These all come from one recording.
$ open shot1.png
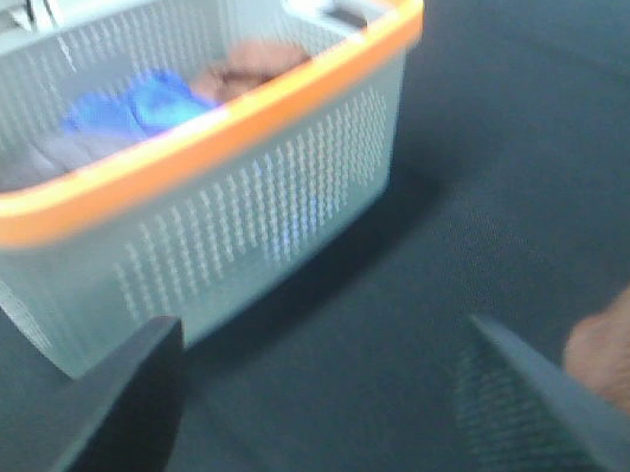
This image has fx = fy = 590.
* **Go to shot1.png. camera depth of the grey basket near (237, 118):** 0.331 meters
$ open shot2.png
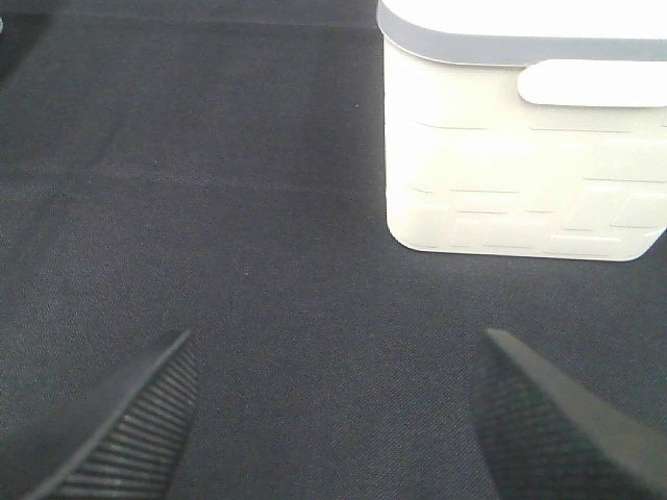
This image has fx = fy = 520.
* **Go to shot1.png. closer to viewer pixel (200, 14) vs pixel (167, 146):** Pixel (167, 146)
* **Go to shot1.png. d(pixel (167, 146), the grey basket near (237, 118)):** 0.044 meters
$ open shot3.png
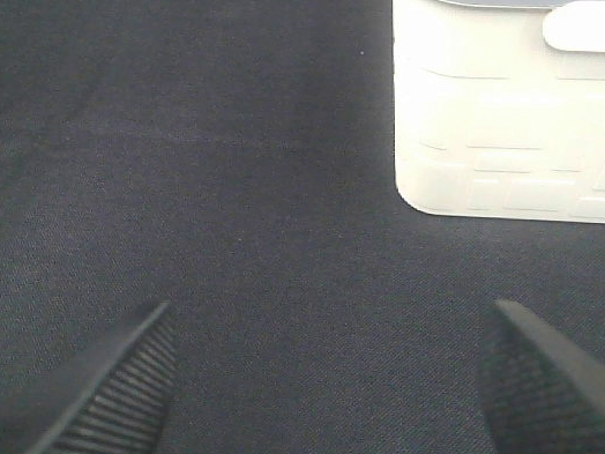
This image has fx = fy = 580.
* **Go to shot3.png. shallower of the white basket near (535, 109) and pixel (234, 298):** The white basket near (535, 109)
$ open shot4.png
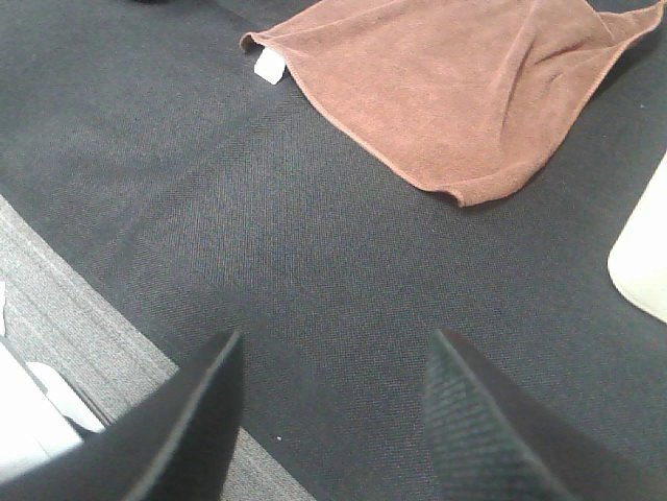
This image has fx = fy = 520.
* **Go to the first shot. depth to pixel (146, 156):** 0.305 meters
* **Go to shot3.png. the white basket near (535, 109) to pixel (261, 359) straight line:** 0.205 meters
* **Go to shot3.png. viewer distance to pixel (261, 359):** 0.343 meters
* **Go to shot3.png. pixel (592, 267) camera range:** 0.363 meters
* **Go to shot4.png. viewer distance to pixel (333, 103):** 0.450 meters
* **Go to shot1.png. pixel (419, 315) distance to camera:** 0.432 meters
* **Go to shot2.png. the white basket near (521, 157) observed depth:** 0.297 meters
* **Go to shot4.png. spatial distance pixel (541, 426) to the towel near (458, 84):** 0.420 meters
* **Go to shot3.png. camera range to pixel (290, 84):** 0.494 meters
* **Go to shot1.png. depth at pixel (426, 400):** 0.383 meters
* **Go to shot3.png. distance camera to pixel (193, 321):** 0.361 meters
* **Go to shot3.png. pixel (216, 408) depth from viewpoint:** 0.328 meters
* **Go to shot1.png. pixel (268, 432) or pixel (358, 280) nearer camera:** Pixel (268, 432)
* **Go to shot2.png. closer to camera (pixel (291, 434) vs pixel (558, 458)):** Pixel (558, 458)
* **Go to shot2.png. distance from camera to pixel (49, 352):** 0.353 meters
